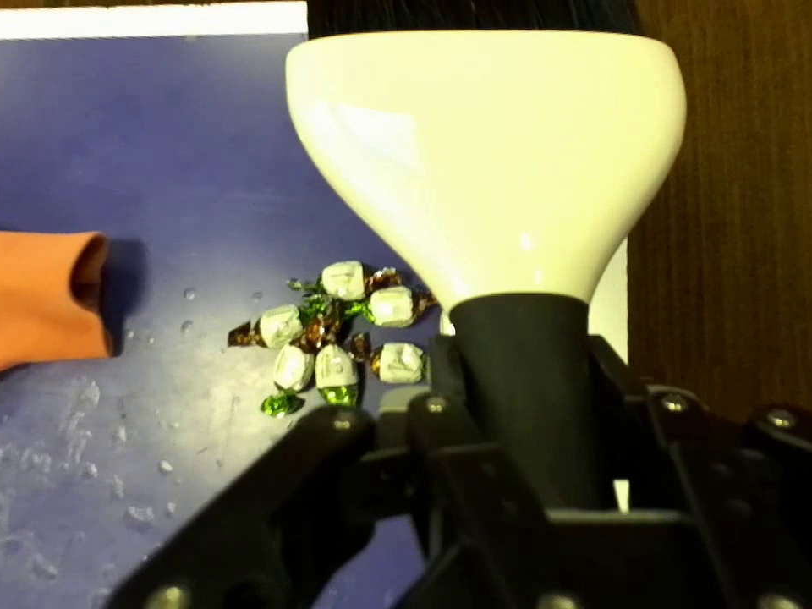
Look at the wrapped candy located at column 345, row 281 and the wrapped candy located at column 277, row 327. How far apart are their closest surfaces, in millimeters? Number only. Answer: 18
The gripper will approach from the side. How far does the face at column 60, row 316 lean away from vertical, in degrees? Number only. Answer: 46
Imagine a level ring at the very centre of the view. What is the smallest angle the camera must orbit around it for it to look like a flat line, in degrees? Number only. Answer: 82
